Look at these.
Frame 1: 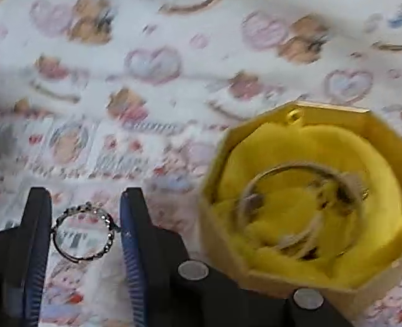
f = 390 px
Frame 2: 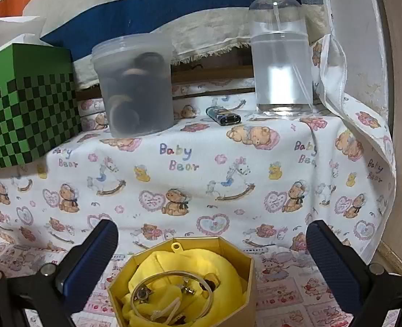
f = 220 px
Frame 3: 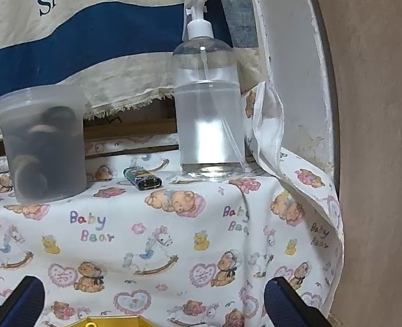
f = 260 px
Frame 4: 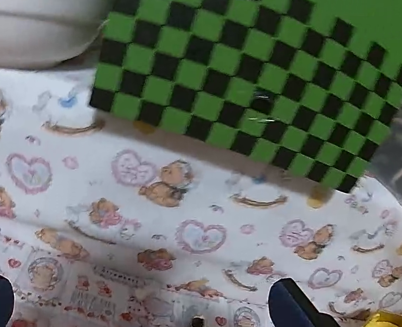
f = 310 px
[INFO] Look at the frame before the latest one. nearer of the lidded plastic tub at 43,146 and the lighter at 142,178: the lidded plastic tub
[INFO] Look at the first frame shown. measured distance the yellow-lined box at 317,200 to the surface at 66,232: 140 millimeters
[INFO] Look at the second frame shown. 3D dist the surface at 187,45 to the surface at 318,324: 314 millimeters
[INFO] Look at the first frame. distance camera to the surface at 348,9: 192 millimeters
